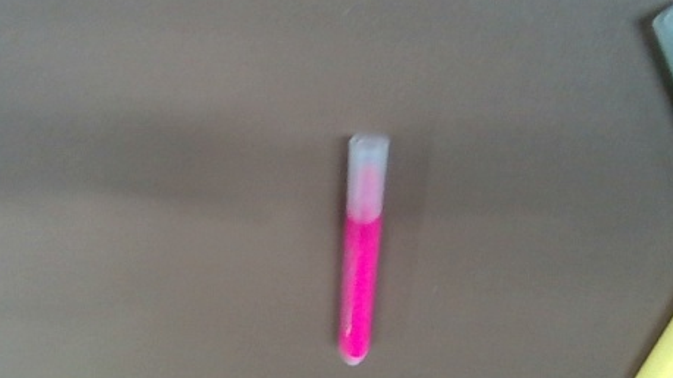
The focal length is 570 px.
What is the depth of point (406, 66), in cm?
21.5
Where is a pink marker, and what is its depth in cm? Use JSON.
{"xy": [367, 148], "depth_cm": 23.0}
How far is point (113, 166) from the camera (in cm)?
24.8
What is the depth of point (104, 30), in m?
0.21
